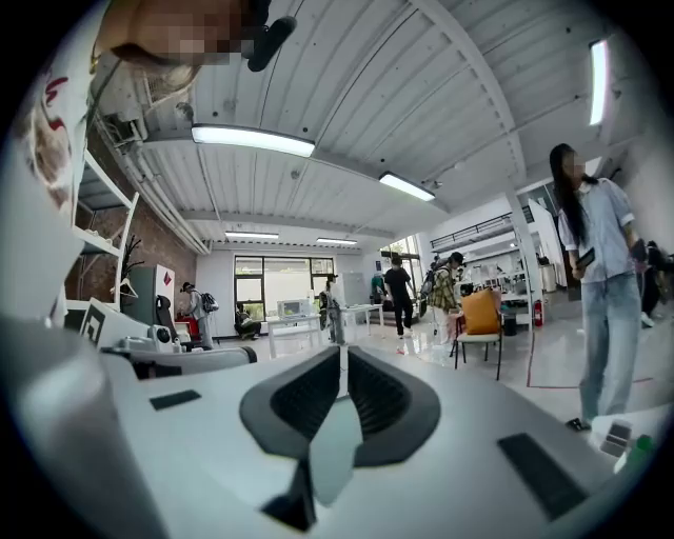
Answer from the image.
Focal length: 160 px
Which is more close to camera, the surface at (300, 151) or the surface at (407, 335)?

surface at (300, 151)

Please report the distance between the lens and the surface at (381, 320). Give it in metres.

3.36

Distance of the surface at (331, 176) relative to the surface at (280, 219) (metres)?

1.64

Determine the distance from the surface at (381, 320) to the surface at (407, 335). Give it in metres.

0.70

